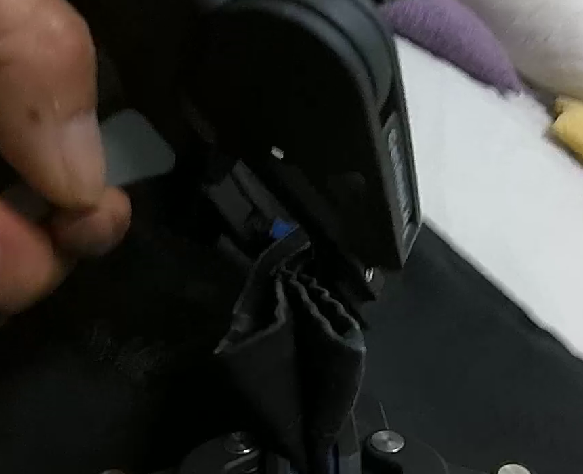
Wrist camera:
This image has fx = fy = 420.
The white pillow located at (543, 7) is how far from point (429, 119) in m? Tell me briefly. That's roughly 0.878 m.
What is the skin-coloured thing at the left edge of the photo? It is part of a person's hand.
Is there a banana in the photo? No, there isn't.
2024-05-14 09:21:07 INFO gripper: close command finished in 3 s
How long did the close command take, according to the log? 3 s
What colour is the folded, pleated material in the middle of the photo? The pleated material is black.
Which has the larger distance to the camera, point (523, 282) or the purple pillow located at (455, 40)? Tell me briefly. The purple pillow located at (455, 40) is the farther one.
